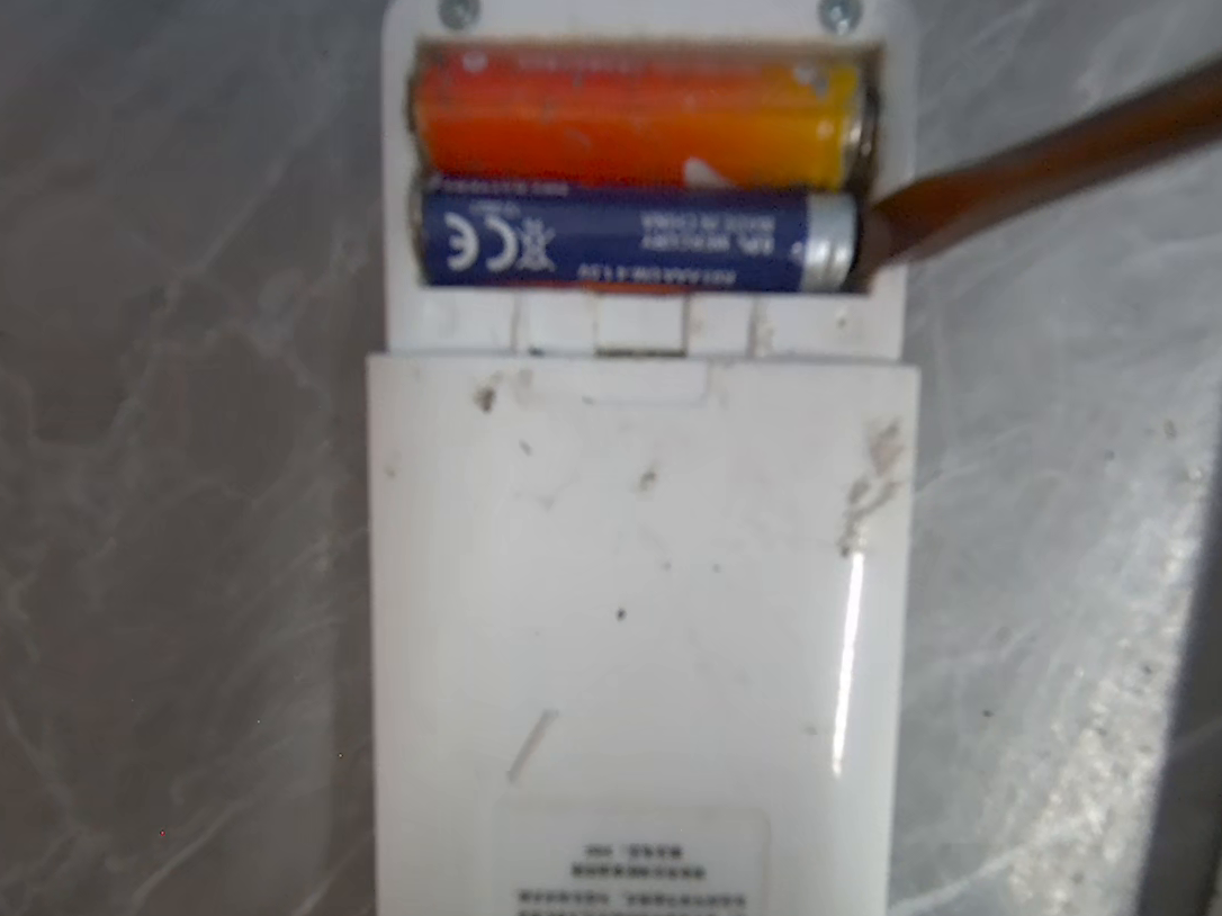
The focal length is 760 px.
[INFO] the dark blue battery @ (500,232) tip-to-tip length (centimetres): 4
[INFO] the red-orange battery @ (582,115) tip-to-tip length (centimetres): 4
